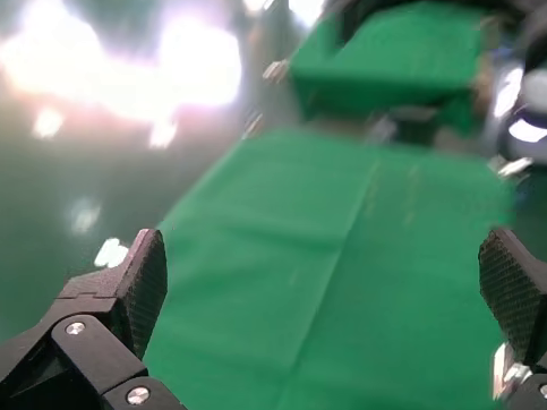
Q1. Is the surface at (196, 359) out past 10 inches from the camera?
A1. Yes.

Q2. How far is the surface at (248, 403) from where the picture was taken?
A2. Around 23.6 inches.

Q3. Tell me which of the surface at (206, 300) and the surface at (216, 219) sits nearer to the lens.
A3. The surface at (206, 300).

